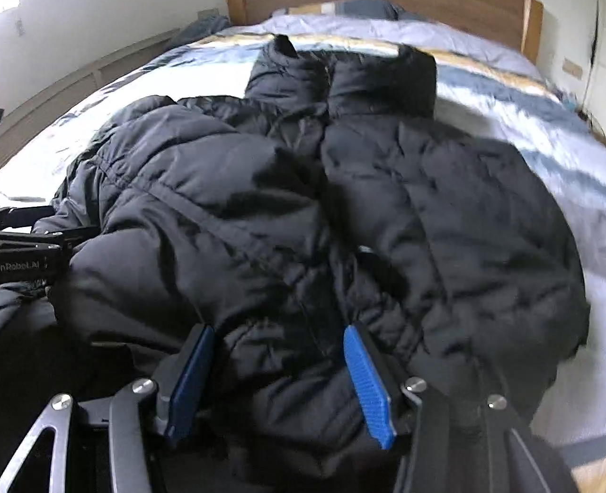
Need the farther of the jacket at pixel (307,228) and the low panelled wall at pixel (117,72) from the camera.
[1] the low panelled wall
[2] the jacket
[1]
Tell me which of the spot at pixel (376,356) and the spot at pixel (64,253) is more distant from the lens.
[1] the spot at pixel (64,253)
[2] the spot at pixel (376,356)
[1]
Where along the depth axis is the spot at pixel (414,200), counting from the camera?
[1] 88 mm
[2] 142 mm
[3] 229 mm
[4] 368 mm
[2]
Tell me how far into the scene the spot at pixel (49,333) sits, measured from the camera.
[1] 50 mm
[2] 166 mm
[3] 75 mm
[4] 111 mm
[4]
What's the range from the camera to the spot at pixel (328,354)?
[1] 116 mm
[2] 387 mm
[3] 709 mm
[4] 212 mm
[1]
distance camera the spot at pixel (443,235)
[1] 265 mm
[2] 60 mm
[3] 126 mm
[3]
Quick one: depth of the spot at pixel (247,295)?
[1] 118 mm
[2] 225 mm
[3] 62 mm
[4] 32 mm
[1]
